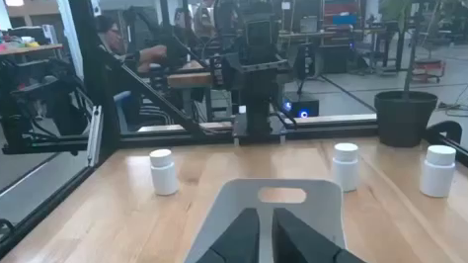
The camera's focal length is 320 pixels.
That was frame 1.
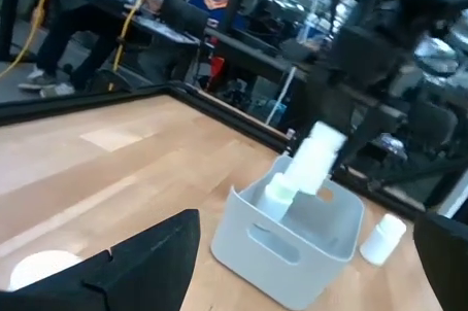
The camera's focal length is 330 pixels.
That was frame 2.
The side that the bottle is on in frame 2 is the right.
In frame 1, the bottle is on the left.
